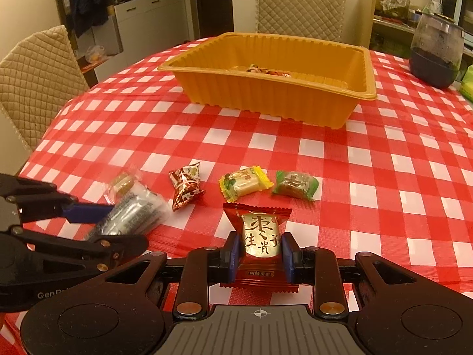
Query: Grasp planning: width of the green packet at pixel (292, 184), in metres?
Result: 0.023
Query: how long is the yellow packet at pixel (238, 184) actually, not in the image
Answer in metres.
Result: 0.044
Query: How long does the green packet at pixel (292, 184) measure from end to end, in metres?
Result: 0.039
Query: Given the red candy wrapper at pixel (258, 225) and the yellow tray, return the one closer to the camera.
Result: red candy wrapper
